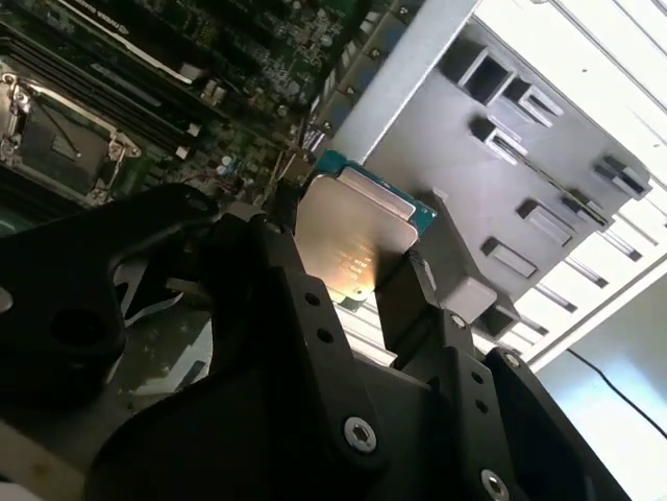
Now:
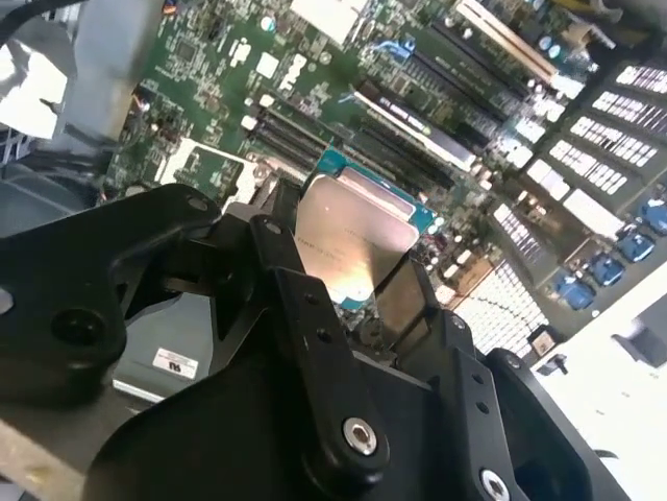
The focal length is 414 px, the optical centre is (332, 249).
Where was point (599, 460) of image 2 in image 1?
on the gripper
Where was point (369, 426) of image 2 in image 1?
on the gripper
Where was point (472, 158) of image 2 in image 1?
[190, 68]
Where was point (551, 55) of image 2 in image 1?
out of view
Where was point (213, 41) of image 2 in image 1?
out of view
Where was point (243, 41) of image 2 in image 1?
out of view
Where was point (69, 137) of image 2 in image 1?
out of view
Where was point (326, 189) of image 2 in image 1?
moved
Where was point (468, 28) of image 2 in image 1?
out of view
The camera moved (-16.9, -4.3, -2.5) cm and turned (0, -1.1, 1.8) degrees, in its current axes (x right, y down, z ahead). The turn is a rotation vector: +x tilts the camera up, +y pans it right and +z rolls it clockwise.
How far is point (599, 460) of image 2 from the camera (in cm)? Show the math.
Match in image 1: it moves with the camera, so can't triangulate
Estimated depth ≈ 8.7 cm
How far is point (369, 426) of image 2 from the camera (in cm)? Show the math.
Match in image 1: it moves with the camera, so can't triangulate
Estimated depth ≈ 6.4 cm
